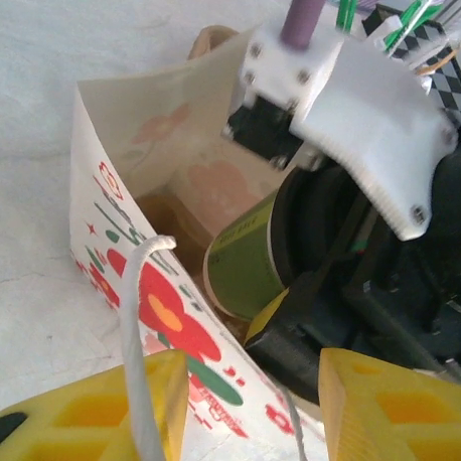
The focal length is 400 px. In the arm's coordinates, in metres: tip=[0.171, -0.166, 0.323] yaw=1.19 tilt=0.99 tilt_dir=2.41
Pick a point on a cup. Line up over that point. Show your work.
Cup: pixel (244, 265)
Going straight down, the gripper lands at: (87, 401)
Offset right in the image ≈ 0.035 m
Offset up in the image ≈ 0.055 m
Image right, in the arm's axes = (cos(yaw), sin(yaw)) = (cos(1.19), sin(1.19)) = (0.372, 0.928)
Image up, in the arm's axes = (-sin(yaw), cos(yaw)) = (-0.928, 0.372)
Move = offset right × image right + offset up × image up = 0.035 × (0.372, 0.928) + 0.055 × (-0.928, 0.372) = (-0.038, 0.053) m
New position = tip + move = (0.171, -0.166) + (-0.038, 0.053) = (0.133, -0.113) m
Length of the move = √((-0.038)² + 0.053²) = 0.065 m
Lined up already (within 0.02 m)? 0.065 ≥ 0.02, so no
